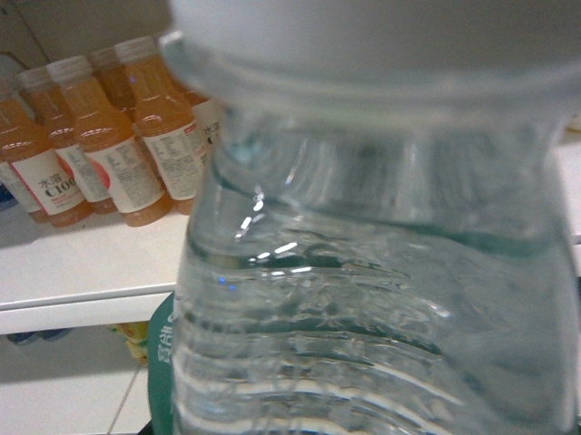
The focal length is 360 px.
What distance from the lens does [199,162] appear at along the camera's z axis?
0.421m

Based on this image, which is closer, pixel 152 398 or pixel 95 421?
pixel 152 398

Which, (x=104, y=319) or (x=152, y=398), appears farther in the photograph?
(x=104, y=319)

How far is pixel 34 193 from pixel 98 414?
40.1 cm

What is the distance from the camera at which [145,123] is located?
392mm

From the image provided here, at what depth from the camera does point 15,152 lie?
458 millimetres

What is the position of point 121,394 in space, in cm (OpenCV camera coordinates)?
(-31.8, 30.6, 64.7)

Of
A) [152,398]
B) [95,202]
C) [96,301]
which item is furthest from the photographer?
[95,202]

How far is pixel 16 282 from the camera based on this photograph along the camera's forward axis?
1.412 ft

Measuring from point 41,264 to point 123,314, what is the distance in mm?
176

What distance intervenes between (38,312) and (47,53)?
1.475 feet

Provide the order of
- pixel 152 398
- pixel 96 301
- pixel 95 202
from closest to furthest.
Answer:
pixel 152 398 → pixel 96 301 → pixel 95 202

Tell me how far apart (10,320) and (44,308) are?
0.165 feet

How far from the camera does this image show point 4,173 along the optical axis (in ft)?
1.664

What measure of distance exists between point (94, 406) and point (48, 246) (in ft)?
1.098

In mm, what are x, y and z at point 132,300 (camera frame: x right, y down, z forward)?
(-164, 75, 359)

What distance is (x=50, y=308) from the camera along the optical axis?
0.380m

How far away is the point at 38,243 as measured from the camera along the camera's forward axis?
50.6cm

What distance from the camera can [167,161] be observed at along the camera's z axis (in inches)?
16.05

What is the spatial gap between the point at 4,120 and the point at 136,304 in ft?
1.010

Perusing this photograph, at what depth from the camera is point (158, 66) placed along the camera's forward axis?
0.382m

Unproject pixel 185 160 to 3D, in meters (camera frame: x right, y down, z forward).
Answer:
(-0.128, -0.074, 0.411)
